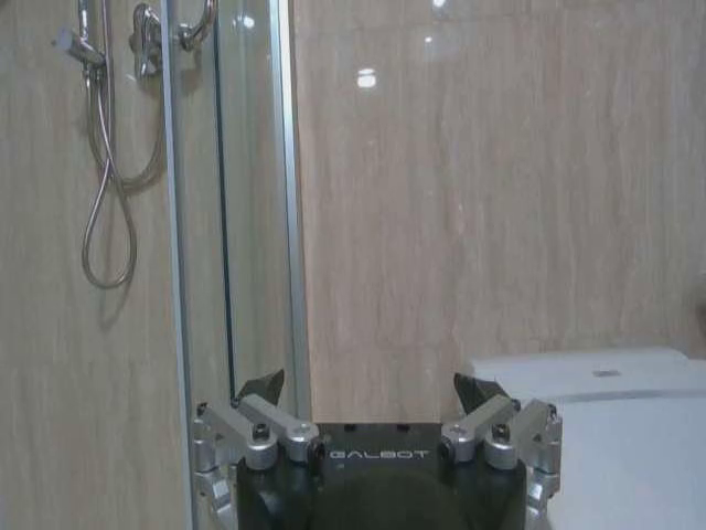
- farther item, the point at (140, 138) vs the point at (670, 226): point at (140, 138)
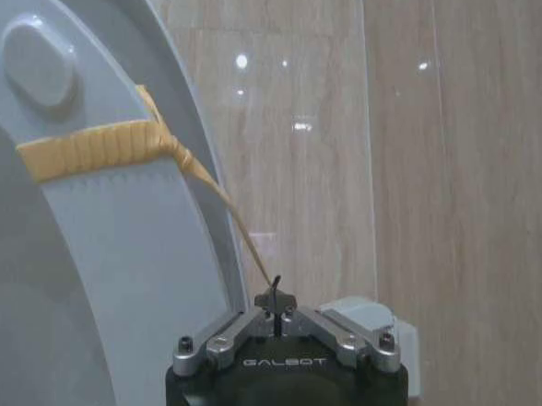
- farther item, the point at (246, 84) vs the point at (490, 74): point at (246, 84)
